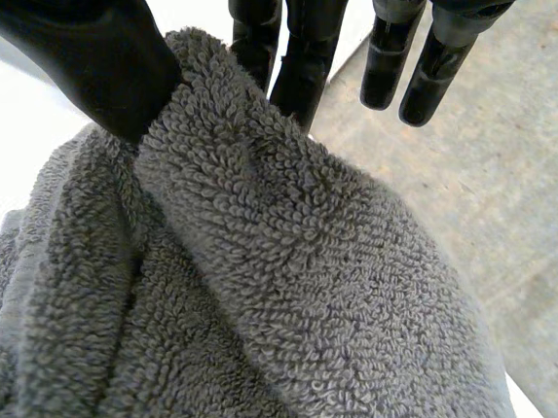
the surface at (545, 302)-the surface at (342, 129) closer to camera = The surface at (545, 302).
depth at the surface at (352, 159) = 0.815 m.
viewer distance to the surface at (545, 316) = 0.529 m.
